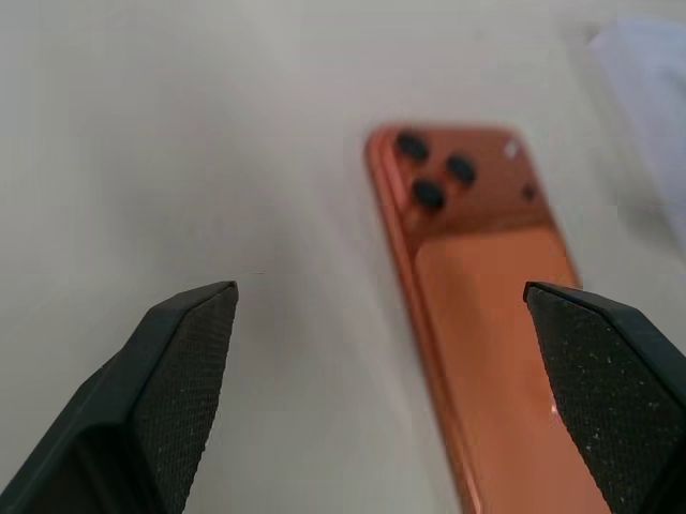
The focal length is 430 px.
Is the surface at 115,126 less than 7.7 cm out from the lens? Yes or no? Answer: no
Which has more distance from the camera: the surface at 225,139 or the surface at 54,435? Answer: the surface at 225,139
Can you tell me which is farther away, the surface at 627,152 or the surface at 250,152? Answer: the surface at 627,152
For the surface at 639,212 and the surface at 457,176, which is farther from the camera? Answer: the surface at 639,212
Taking depth into account, what's the distance between the surface at 250,152 and the surface at 457,176, in cm? Answer: 7.1 cm
